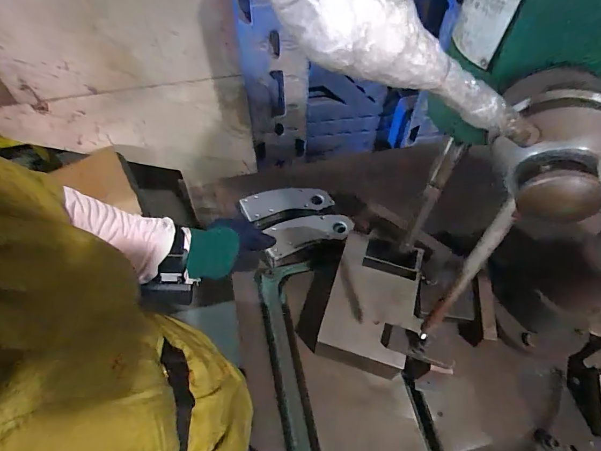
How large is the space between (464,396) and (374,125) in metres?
0.808

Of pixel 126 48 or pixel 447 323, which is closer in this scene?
pixel 447 323

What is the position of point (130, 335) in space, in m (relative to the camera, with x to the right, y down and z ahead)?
(-0.123, 0.079, 0.265)

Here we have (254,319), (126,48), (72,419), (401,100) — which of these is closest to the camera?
(72,419)

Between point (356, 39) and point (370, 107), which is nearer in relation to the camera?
point (356, 39)

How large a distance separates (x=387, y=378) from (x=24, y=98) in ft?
3.332

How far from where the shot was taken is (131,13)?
800 millimetres

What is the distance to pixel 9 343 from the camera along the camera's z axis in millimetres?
200

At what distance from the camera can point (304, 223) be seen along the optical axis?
697 millimetres

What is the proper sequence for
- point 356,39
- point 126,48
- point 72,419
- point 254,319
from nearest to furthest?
1. point 356,39
2. point 72,419
3. point 254,319
4. point 126,48

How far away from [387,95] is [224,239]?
2.315ft

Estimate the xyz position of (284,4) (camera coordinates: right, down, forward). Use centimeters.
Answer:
(-0.6, -8.2, 13.7)

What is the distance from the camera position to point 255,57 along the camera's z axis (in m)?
0.772

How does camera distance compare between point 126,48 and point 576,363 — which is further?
point 126,48

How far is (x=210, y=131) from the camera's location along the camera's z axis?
3.675 feet

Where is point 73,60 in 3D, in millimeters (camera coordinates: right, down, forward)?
(-528, -382, 855)

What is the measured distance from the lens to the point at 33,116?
0.950m

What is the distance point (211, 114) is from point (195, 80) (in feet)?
0.393

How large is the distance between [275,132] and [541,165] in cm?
76.1

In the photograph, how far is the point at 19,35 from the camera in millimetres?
790

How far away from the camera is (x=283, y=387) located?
57.0 cm

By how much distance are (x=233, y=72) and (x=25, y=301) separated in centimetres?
87.6

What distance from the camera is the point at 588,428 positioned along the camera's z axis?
1.844 feet
